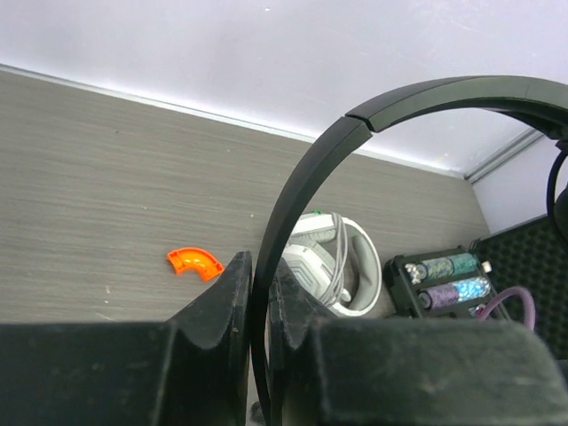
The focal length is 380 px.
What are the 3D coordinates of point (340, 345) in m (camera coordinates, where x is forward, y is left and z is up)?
(0.033, -0.005, -0.011)

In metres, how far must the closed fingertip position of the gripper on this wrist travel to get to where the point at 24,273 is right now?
0.48

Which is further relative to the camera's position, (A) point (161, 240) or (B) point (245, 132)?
(B) point (245, 132)

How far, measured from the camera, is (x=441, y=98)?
106 mm

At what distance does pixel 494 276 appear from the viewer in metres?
0.80

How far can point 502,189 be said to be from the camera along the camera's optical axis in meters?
1.01

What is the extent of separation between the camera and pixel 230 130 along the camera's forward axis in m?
0.77

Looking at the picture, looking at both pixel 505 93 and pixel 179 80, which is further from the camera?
pixel 179 80

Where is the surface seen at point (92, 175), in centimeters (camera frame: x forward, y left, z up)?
(59.5, 30.5, 6.0)

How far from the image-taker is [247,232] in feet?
2.19

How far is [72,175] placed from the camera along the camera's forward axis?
58.1cm

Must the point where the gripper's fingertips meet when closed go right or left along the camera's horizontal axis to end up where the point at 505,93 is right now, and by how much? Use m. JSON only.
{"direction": "right", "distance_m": 0.071}

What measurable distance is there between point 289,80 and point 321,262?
0.37m

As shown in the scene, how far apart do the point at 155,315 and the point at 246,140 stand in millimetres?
393

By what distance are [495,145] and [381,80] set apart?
410 mm

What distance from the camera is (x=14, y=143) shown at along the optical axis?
1.854ft

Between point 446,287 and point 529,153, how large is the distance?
1.542 feet

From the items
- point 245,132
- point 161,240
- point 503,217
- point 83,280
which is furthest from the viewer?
point 503,217

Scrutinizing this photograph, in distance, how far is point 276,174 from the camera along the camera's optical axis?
0.77m

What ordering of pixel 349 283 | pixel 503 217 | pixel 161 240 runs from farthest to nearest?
pixel 503 217 > pixel 349 283 > pixel 161 240

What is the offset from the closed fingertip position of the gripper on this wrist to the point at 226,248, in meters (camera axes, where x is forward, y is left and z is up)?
(0.485, 0.085, -0.041)

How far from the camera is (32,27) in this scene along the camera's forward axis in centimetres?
59.2

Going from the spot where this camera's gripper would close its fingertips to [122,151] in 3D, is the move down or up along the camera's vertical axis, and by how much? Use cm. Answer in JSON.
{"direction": "up", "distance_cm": 12.4}

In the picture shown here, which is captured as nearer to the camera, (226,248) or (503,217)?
(226,248)

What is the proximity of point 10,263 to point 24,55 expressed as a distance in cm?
37.5

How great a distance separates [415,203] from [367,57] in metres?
0.36

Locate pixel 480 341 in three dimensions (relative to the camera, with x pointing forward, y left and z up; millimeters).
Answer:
(34, -17, -11)
